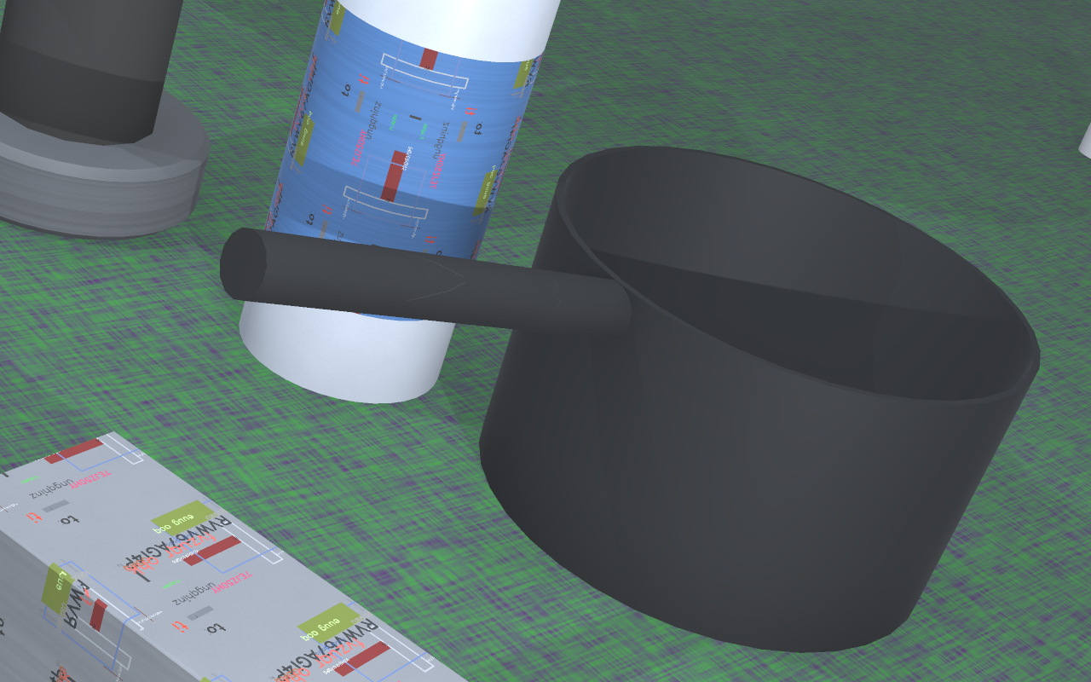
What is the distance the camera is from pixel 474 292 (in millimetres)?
629

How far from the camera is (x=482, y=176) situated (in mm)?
764

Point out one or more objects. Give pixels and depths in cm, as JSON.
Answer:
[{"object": "pot", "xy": [698, 423], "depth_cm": 68.6}]

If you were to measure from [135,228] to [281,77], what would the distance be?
24.9cm

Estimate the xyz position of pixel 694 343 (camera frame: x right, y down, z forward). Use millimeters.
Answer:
(52, 1, 676)

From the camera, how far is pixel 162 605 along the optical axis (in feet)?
1.605

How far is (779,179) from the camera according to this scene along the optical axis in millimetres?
846

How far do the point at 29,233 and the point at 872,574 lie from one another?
386 millimetres

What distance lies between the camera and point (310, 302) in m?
0.584

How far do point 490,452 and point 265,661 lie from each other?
295mm

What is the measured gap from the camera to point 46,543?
497mm

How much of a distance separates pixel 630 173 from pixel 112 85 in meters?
0.227

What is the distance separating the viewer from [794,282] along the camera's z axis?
864 millimetres

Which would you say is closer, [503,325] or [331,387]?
[503,325]

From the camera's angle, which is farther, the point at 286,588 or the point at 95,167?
the point at 95,167

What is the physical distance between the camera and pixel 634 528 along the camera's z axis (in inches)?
28.02

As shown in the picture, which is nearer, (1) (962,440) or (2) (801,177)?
(1) (962,440)

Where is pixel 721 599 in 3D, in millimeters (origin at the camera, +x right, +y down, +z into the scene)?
(65, 95, 714)
